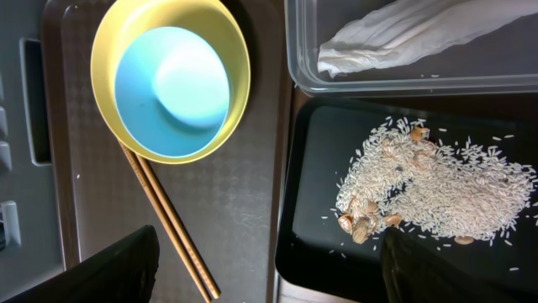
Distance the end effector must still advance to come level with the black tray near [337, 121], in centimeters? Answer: 18.7
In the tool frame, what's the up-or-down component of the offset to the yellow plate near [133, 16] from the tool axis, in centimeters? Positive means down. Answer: -8.1
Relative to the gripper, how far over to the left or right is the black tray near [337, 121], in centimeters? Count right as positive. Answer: 6.9
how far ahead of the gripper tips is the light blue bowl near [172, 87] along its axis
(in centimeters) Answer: 23.0
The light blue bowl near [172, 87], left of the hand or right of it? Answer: left
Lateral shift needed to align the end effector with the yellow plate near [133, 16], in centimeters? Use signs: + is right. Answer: -14.4
